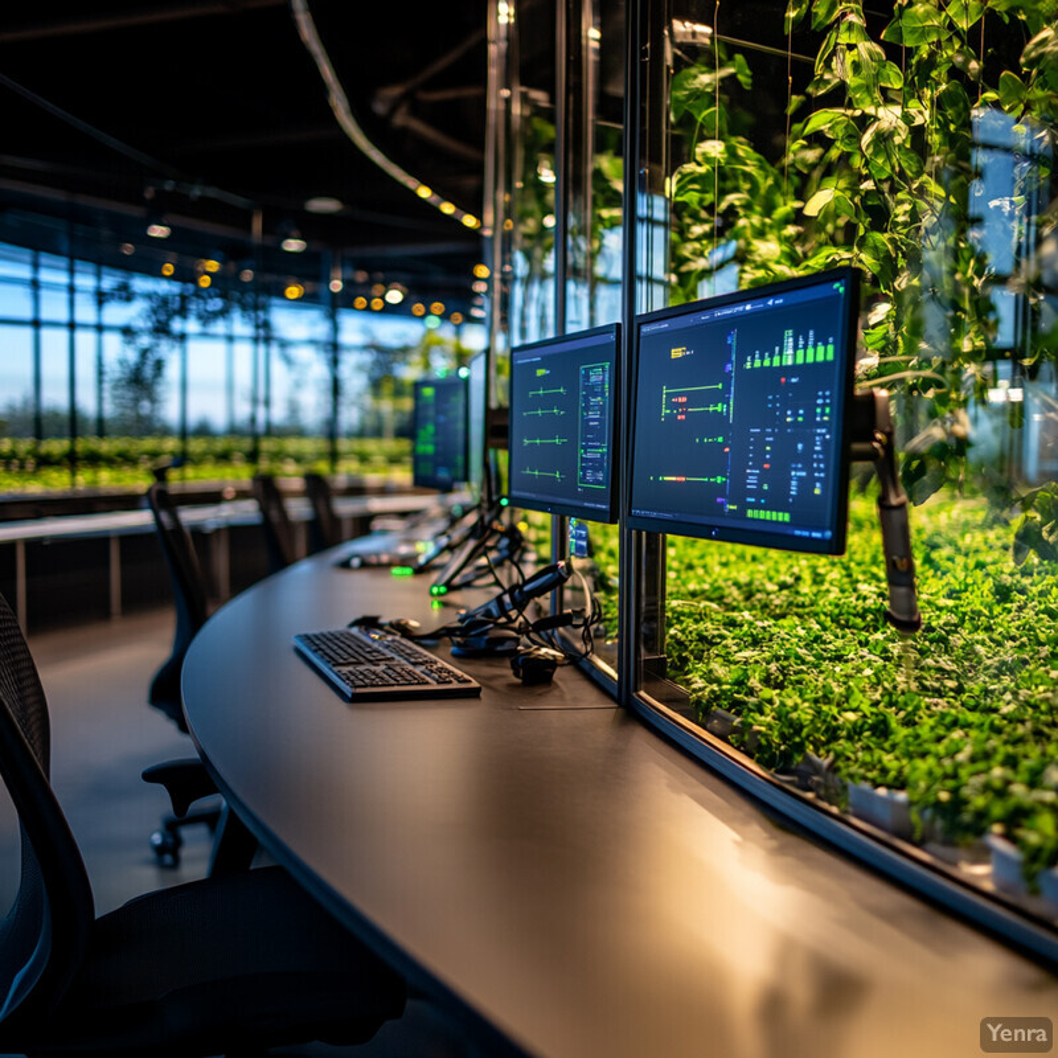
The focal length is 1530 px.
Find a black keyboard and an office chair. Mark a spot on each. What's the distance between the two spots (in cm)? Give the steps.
Black keyboard: pixel (381, 665), depth ≈ 261.4 cm
Office chair: pixel (172, 706), depth ≈ 337.9 cm
Gap across the image ≈ 55.9 cm
Depth gap = 337.9 - 261.4 = 76.5 cm
Straight-line distance = √(gap across the image² + depth gap²) = √(55.9² + 76.5²) = 94.7 cm
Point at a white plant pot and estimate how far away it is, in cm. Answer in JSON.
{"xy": [882, 808], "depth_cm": 174.9}
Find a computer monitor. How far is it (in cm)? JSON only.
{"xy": [747, 414], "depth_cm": 197.7}
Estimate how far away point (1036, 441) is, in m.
2.159
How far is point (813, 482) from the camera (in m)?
1.854
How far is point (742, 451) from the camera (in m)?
1.995
